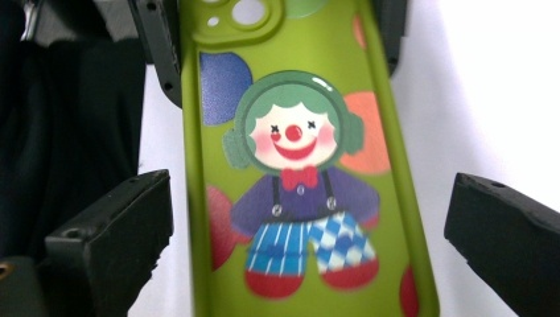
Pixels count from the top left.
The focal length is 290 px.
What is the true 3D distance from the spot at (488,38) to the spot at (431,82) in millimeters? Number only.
57

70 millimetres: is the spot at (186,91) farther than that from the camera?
Yes.

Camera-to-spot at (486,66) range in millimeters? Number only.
197

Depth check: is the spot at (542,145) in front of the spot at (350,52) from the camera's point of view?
No.

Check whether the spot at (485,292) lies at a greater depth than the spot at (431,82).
No.

